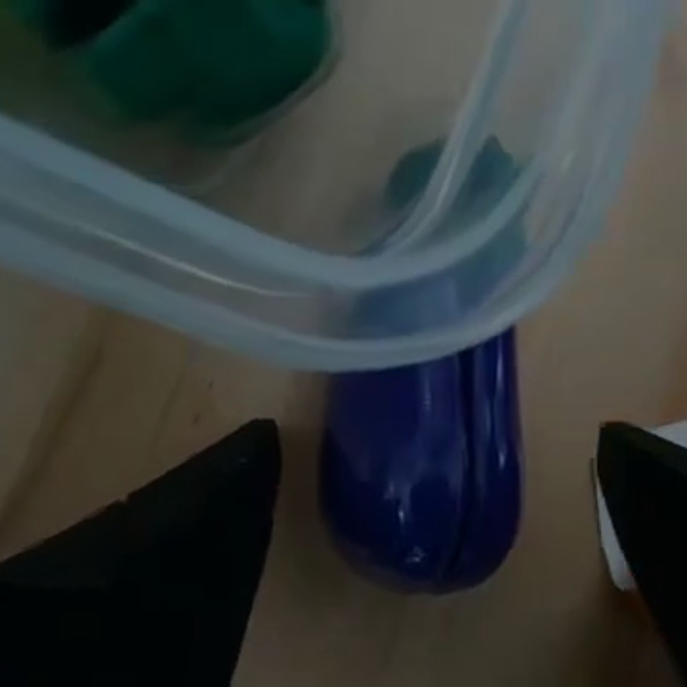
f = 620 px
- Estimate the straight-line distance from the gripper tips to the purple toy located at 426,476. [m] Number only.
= 0.017
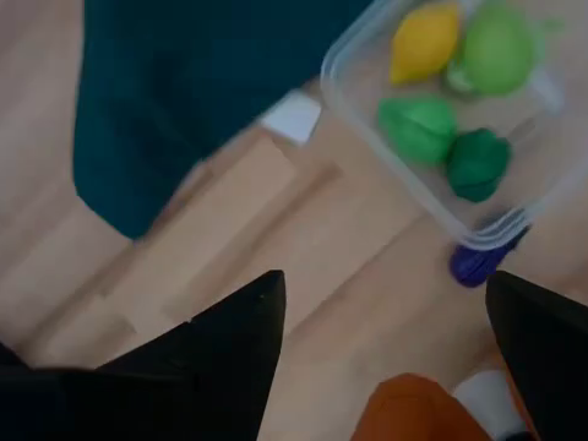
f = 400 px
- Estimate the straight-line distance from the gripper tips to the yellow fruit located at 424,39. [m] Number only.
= 0.219
